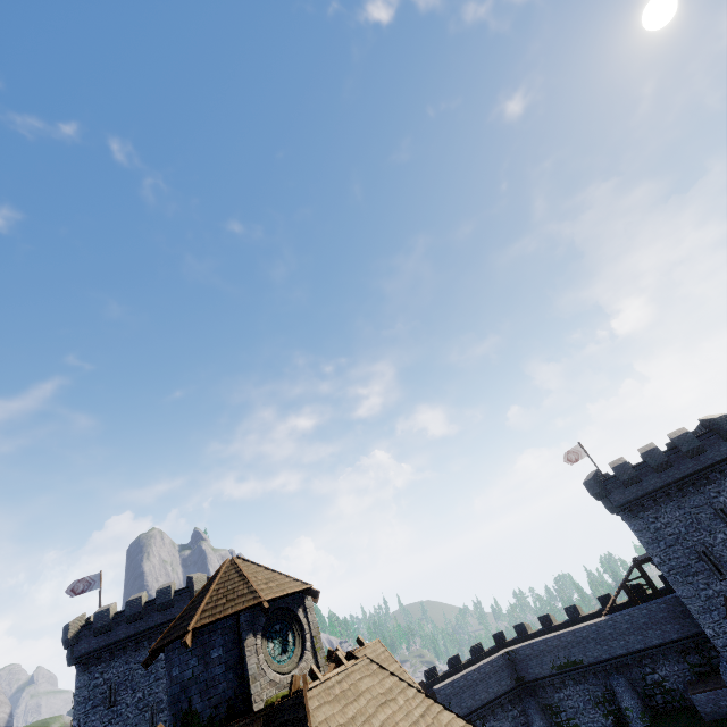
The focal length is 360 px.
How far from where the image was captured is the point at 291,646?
44.4 feet

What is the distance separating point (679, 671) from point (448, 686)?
19060mm

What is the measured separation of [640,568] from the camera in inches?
1283

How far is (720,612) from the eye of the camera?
26.4 metres

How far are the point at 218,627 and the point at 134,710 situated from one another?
95.2 ft

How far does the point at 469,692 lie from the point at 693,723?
16.7 m

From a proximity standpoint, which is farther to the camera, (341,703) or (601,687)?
(601,687)

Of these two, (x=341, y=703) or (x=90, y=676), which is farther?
(x=90, y=676)

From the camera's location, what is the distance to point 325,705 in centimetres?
1045

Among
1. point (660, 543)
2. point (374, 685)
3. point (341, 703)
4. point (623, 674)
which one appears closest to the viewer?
point (341, 703)

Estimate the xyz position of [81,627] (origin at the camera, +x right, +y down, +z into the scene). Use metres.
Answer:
(-24.83, 23.23, 31.97)

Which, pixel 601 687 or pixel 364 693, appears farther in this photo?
pixel 601 687

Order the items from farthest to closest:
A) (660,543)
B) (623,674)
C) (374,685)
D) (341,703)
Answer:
1. (623,674)
2. (660,543)
3. (374,685)
4. (341,703)

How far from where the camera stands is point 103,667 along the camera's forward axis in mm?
30875

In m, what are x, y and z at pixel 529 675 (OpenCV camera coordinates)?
(15.85, 29.70, 34.62)

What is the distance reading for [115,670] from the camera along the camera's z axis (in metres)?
30.8

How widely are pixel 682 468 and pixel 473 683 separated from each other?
2725cm

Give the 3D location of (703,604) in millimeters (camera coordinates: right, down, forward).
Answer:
(25256, 17919, 26984)

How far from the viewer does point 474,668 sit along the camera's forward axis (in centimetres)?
3525

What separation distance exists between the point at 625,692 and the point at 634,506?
1528 centimetres

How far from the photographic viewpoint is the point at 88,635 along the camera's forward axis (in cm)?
3164

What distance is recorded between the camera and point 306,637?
45.6 ft

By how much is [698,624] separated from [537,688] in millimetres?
15251
